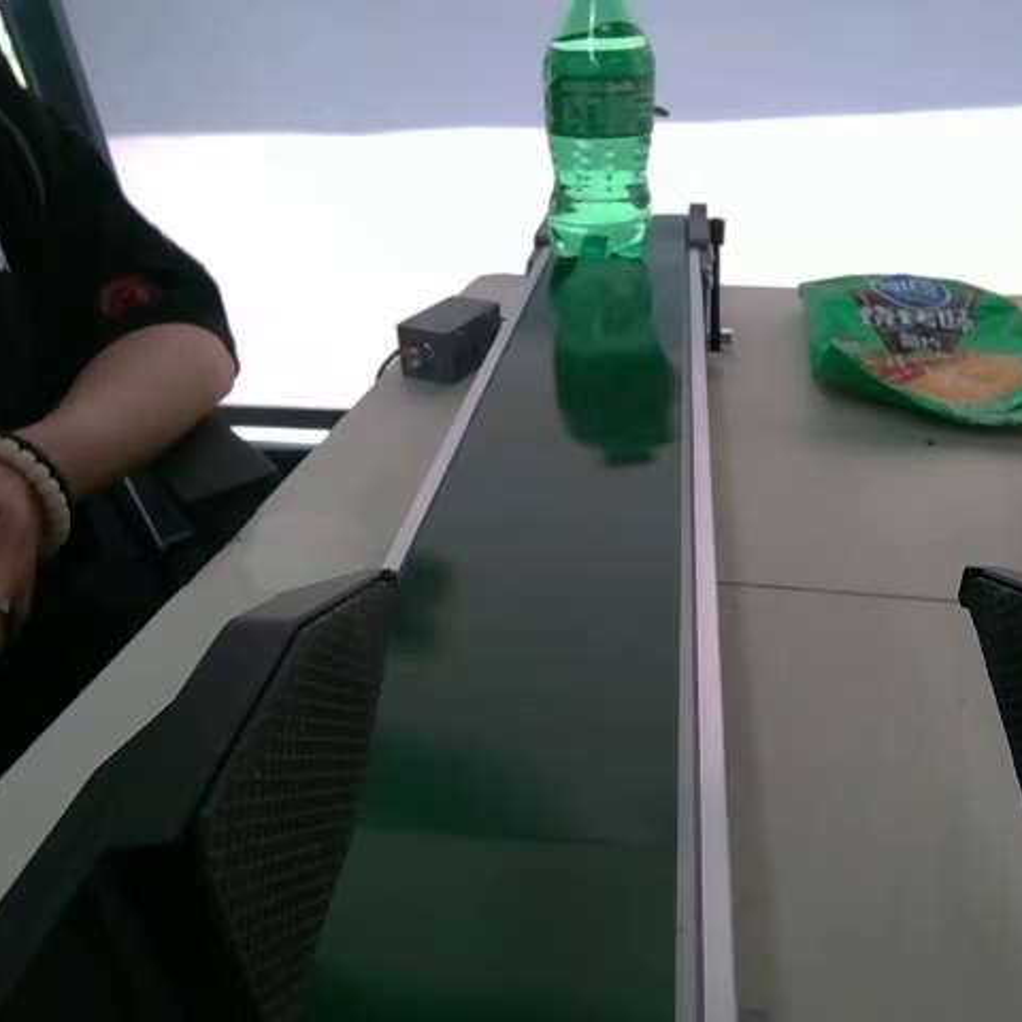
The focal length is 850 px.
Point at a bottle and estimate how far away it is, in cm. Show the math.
Pixel: (601, 128)
Edges: (545, 131), (651, 128)
Apparent size = √((651 - 545)² + (131 - 128)²) = 106 px
Real size ≈ 6.3 cm
Distance = focal length · real size / apparent size = 850 · 6.3 / 106 = 50.5 cm
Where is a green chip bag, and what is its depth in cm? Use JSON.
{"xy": [942, 345], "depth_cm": 49.2}
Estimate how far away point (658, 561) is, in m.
0.25
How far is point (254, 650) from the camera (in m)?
0.07
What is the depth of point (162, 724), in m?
0.07
